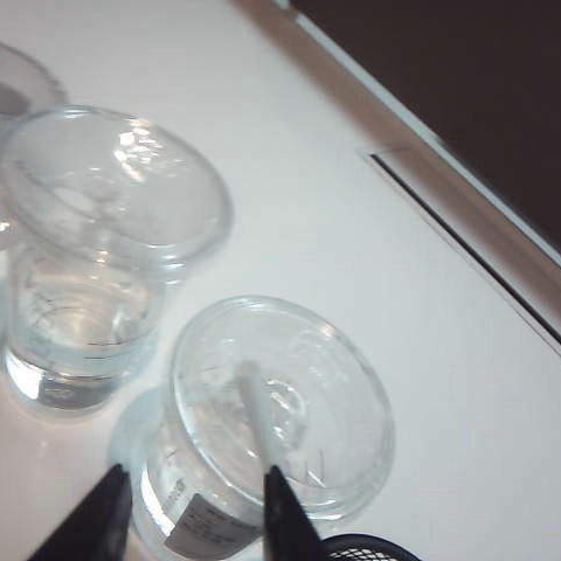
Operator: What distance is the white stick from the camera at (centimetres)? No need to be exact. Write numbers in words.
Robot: Twenty centimetres.
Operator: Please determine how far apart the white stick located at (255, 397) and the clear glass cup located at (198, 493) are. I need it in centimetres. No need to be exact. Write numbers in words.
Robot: Four centimetres.
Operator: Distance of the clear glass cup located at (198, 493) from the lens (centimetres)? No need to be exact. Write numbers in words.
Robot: Twenty centimetres.
